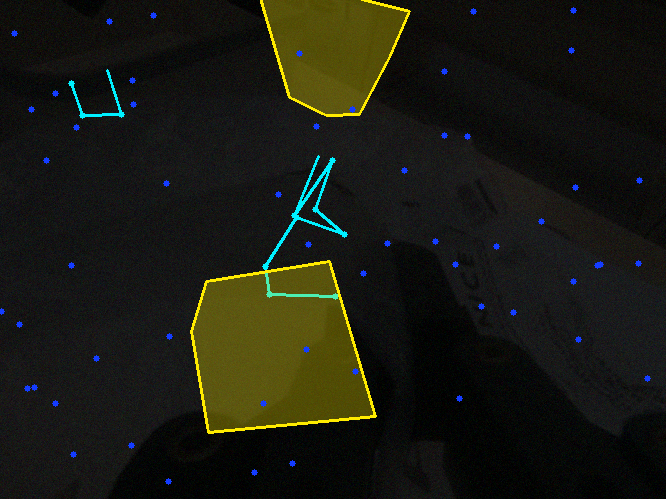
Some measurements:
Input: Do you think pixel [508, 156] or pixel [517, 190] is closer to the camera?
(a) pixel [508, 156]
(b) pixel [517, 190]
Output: (b)
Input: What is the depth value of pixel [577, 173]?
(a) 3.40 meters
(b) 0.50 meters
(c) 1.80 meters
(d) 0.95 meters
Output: (c)
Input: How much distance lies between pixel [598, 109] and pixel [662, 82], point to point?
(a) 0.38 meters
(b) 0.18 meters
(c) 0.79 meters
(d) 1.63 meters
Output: (b)
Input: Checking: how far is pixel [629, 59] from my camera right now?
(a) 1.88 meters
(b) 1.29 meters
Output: (b)
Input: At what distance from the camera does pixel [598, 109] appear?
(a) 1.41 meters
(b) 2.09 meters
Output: (a)
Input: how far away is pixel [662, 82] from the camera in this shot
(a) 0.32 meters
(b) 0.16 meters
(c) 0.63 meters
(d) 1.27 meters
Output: (d)
